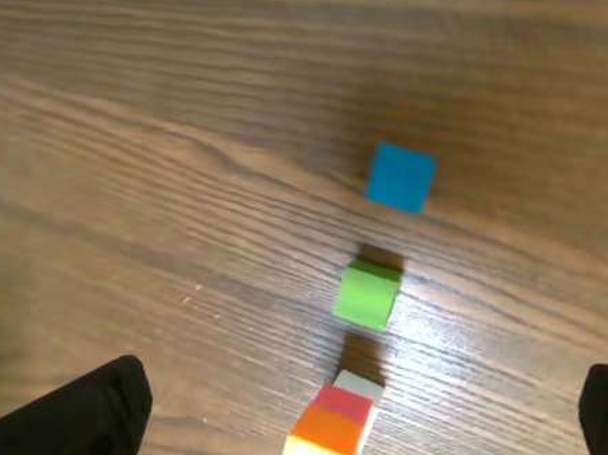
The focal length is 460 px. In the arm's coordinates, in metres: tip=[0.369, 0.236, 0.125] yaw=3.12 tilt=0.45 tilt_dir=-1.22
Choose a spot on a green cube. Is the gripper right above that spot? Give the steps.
Green cube: pixel (371, 280)
Where the gripper would land: (411, 285)
Error right in the picture ≈ -0.017 m
Error up in the picture ≈ 0.006 m
Picture right, in the arm's axes = (cos(yaw), sin(yaw)) = (cos(3.12), sin(3.12)) = (-1.000, 0.022)
Picture up, in the arm's axes = (-sin(yaw), cos(yaw)) = (-0.022, -1.000)
Move = error right × picture right + error up × picture up = -0.017 × (-1.000, 0.022) + 0.006 × (-0.022, -1.000) = (0.017, -0.006) m
Target = tip + move = (0.369, 0.236) + (0.017, -0.006) = (0.386, 0.230) m
Distance to move = √(0.017² + (-0.006)²) = 0.018 m
Lined up (within 0.02 m)? 0.018 < 0.02, so yes
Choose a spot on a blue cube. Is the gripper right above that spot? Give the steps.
Blue cube: pixel (401, 175)
Where the gripper would land: (411, 285)
Error right in the picture ≈ -0.004 m
Error up in the picture ≈ 0.055 m
Picture right, in the arm's axes = (cos(yaw), sin(yaw)) = (cos(3.12), sin(3.12)) = (-1.000, 0.022)
Picture up, in the arm's axes = (-sin(yaw), cos(yaw)) = (-0.022, -1.000)
Move = error right × picture right + error up × picture up = -0.004 × (-1.000, 0.022) + 0.055 × (-0.022, -1.000) = (0.003, -0.055) m
Target = tip + move = (0.369, 0.236) + (0.003, -0.055) = (0.372, 0.181) m
Distance to move = √(0.003² + (-0.055)²) = 0.055 m
Lined up (within 0.02 m)? 0.055 ≥ 0.02, so no
